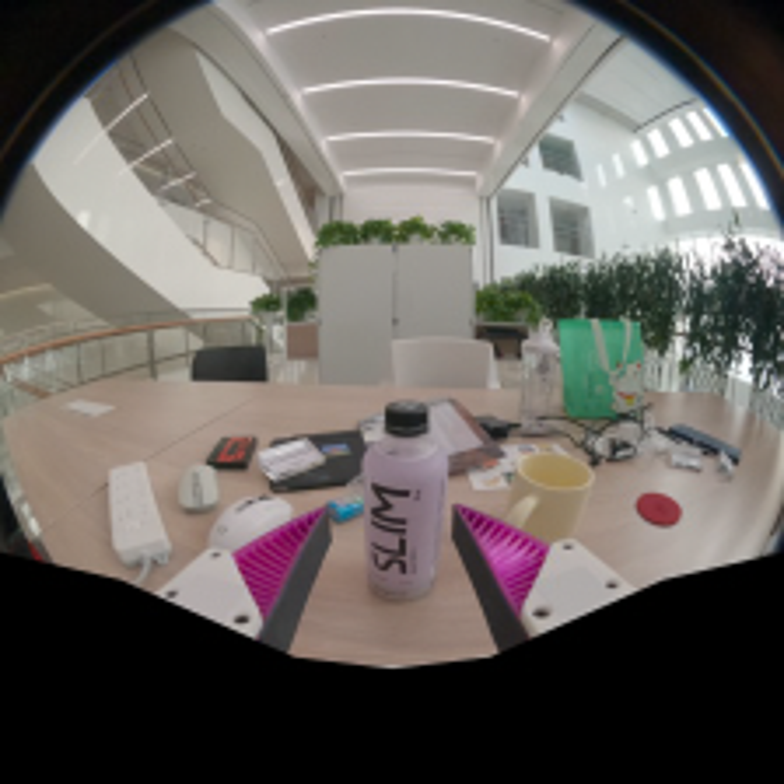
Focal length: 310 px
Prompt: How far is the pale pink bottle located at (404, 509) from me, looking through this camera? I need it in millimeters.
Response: It's 199 mm away.

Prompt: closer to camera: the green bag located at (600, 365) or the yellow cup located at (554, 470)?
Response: The yellow cup is nearer.

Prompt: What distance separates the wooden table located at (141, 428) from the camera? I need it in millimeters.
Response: Around 575 mm.

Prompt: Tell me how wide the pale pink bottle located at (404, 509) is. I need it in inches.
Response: 2.3 in wide.

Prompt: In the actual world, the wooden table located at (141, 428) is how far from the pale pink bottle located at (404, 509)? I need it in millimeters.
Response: Estimated: 755 mm.

